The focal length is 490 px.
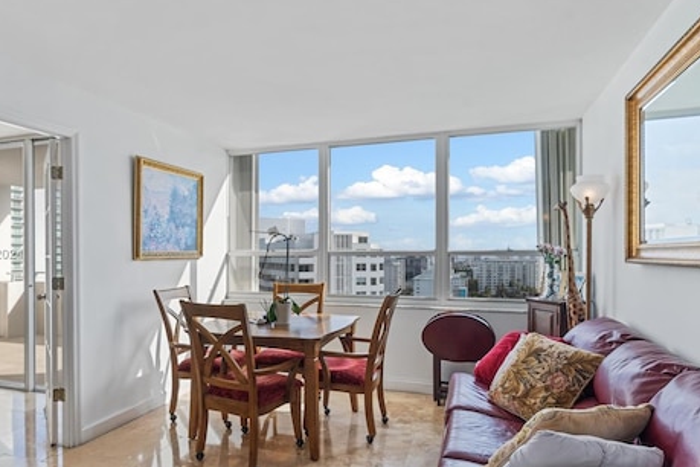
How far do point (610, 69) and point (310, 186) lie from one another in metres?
2.71

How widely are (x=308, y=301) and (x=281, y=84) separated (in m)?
1.85

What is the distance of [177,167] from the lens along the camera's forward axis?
13.6ft

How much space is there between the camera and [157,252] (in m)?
3.81

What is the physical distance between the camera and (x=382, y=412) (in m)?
3.42

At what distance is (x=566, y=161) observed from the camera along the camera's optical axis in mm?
4191

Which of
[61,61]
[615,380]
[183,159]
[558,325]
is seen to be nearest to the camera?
[615,380]

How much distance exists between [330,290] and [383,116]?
5.72ft

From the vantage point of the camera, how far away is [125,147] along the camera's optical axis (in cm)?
353

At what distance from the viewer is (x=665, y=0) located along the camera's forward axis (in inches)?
88.5

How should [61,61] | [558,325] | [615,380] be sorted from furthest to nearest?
[558,325], [61,61], [615,380]

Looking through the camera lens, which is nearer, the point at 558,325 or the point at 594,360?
the point at 594,360

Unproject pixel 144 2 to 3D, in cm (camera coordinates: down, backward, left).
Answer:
(-99, -207, 89)

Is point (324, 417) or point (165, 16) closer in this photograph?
point (165, 16)

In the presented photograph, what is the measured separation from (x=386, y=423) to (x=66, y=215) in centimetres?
258

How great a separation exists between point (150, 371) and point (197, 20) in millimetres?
2702

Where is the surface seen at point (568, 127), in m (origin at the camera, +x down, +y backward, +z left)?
(-0.86, -4.17, -1.77)

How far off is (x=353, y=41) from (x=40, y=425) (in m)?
3.34

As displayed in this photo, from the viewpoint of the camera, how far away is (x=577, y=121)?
4103mm

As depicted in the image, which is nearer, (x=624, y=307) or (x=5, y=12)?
(x=5, y=12)

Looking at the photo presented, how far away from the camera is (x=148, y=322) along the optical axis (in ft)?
12.2

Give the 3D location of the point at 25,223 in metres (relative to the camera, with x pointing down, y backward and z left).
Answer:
(-0.09, -4.24, 2.97)

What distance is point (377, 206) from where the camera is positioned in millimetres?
4675
